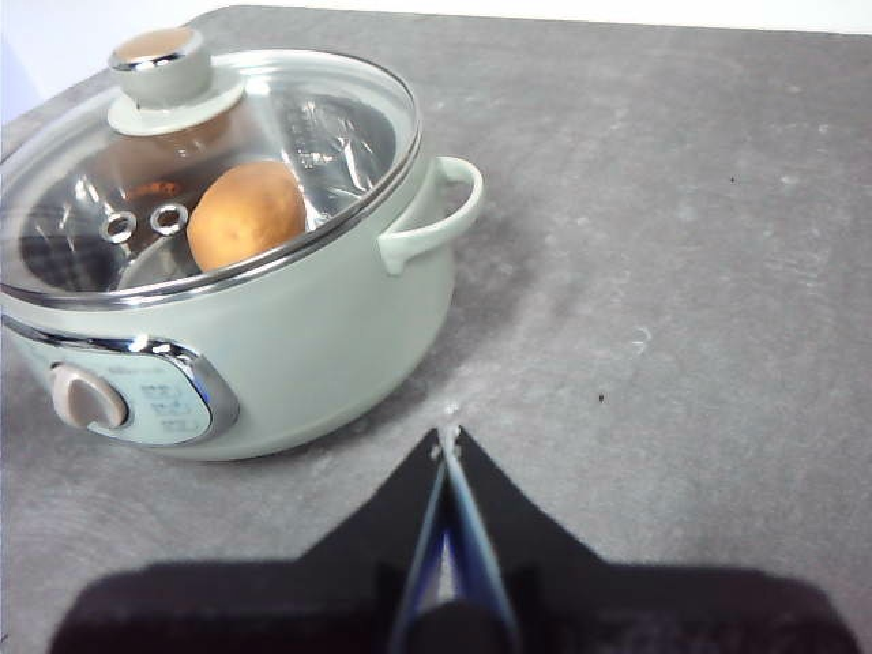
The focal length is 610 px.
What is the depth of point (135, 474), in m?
0.360
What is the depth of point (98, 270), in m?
0.378
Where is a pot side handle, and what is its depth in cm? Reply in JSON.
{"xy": [401, 244], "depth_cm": 28.6}
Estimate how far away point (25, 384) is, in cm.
42.5
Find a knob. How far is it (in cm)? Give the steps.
Position in the image: (86, 401)
Edge pixels: (52, 394), (120, 397)
Apparent size = sqrt((120 - 52)^2 + (397 - 394)^2) = 68 px
True size: about 3.1 cm
Depth = focal length * true size / apparent size = 610 * 3.1 / 68 = 27.8 cm
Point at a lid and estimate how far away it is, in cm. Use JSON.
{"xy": [101, 191], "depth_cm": 38.3}
